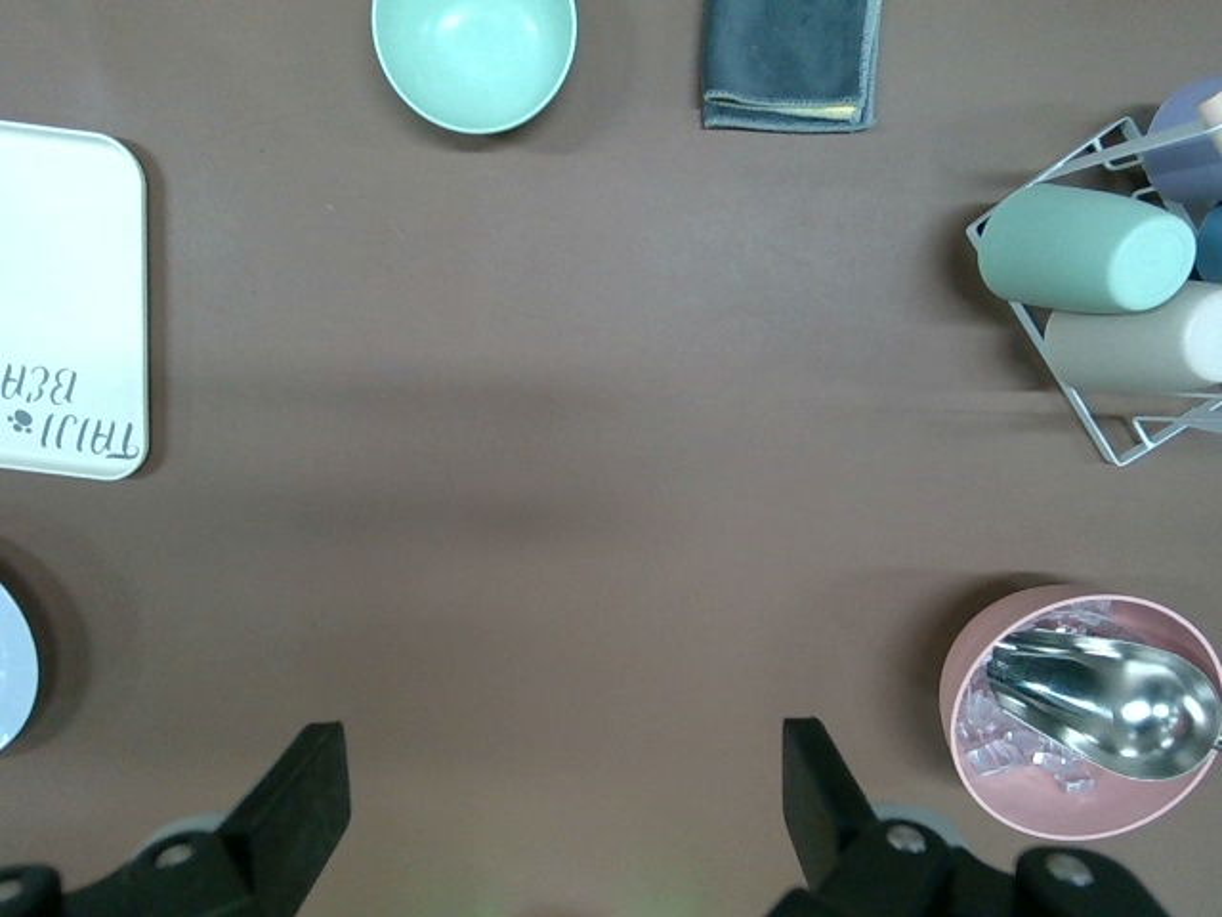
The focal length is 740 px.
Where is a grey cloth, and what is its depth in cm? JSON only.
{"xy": [787, 63], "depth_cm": 51.7}
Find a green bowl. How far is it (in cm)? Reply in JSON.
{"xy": [474, 58], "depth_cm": 52.7}
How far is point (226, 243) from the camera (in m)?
0.564
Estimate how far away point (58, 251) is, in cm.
56.5
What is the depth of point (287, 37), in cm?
53.3
